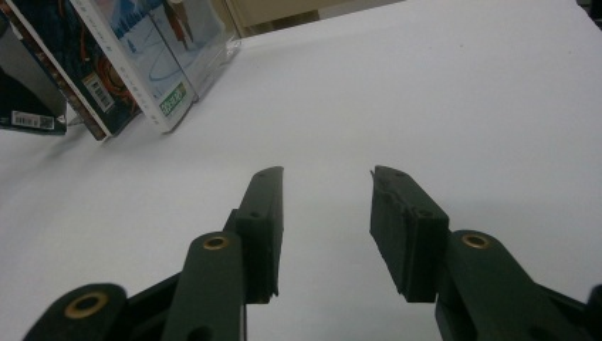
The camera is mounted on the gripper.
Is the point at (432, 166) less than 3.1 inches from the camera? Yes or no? no
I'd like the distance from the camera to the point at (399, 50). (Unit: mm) approx. 298 millimetres
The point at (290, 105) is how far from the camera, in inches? approx. 11 inches
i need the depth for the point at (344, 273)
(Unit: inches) approx. 6 inches
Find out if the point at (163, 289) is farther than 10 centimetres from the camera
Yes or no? no
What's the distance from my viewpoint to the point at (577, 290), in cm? approx. 12 centimetres
